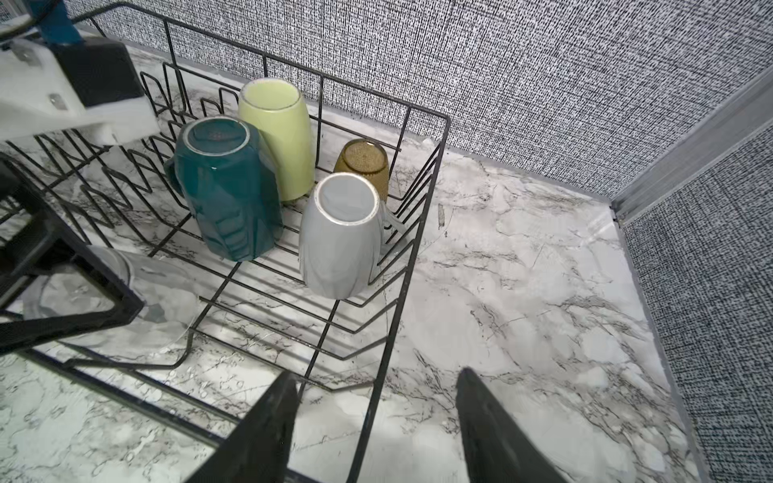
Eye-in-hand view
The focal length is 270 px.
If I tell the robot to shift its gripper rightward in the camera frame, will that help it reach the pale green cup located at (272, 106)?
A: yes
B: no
B: no
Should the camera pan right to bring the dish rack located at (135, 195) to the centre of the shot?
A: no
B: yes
A: no
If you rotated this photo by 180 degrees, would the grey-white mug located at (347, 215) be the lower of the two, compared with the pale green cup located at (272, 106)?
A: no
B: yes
A: no
